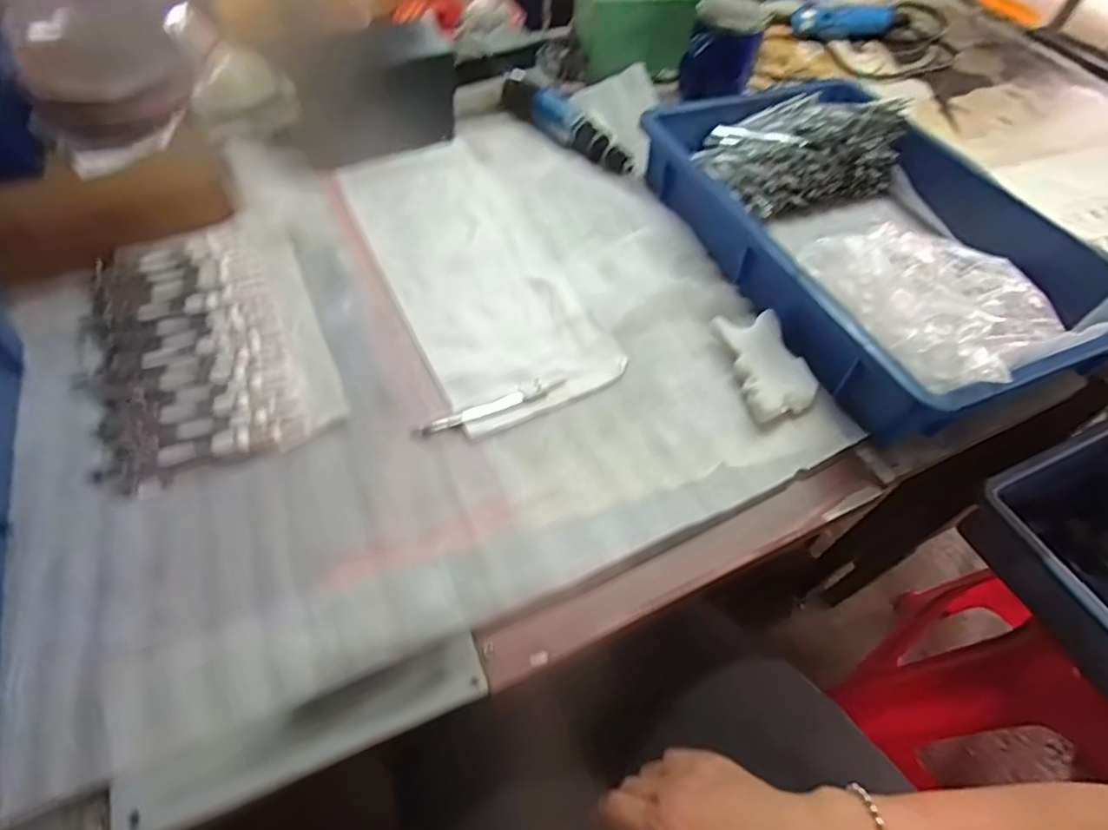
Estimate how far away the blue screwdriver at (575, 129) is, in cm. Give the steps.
Opposite edges: (503, 82), (633, 166)
True size parallel to the image plane ≈ 18.3 cm
Size in the image = √((633 − 503)² + (166 − 82)²) = 155 px
Focal length ≈ 590 px
Distance from the camera = focal length × true size ÷ size in the image = 590 × 18.3 ÷ 155 = 69.7 cm
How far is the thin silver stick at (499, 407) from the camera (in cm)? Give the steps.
Opposite edges: (418, 436), (565, 378)
True size parallel to the image plane ≈ 12.6 cm
Size in the image = √((565 − 418)² + (436 − 378)²) = 158 px
Distance from the camera = focal length × true size ÷ size in the image = 590 × 12.6 ÷ 158 = 47.1 cm
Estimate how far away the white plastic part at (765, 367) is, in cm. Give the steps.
Opposite edges: (720, 316), (768, 423)
True size parallel to the image plane ≈ 10.0 cm
Size in the image = √((768 − 720)² + (423 − 316)²) = 117 px
Distance from the camera = focal length × true size ÷ size in the image = 590 × 10.0 ÷ 117 = 50.4 cm
